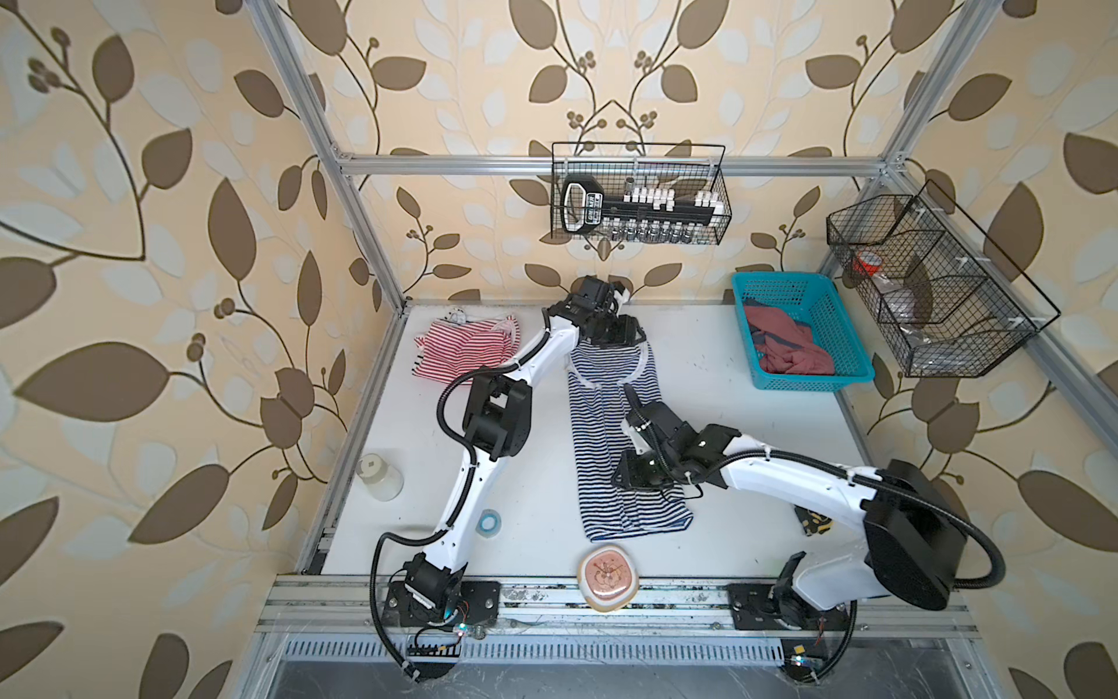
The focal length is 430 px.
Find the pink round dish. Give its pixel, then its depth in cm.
(608, 578), 76.1 cm
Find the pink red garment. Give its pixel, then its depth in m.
(777, 356), 1.058 m
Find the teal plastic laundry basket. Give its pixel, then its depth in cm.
(802, 335), 113.3 cm
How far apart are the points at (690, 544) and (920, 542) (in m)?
0.461
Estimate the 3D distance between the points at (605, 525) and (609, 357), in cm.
42.4
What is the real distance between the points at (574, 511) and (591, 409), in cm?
23.7
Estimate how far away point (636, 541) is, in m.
0.835
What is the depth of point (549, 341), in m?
0.726
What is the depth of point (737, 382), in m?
1.064
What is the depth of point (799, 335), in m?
1.129
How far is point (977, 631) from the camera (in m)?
0.741
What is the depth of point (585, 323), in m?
0.797
